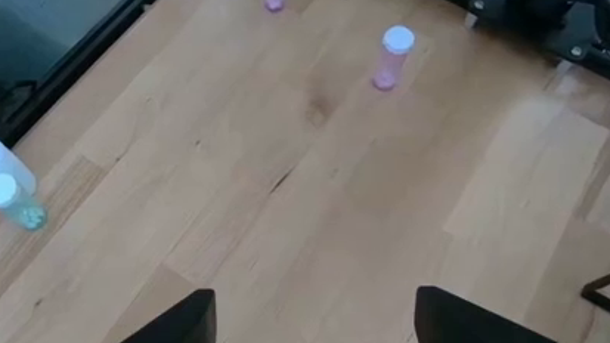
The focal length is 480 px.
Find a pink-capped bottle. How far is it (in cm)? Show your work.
Location: (399, 36)
Edge pixels: (380, 89), (403, 27)
Size in pixels = √((403 - 380)² + (89 - 27)²) = 66 px
Actual size ≈ 6.4 cm
Depth = focal length · actual size / size in pixels = 480 · 6.4 / 66 = 46.5 cm
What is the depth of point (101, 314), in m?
0.397
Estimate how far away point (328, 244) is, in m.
0.424
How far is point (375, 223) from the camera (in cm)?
43.2
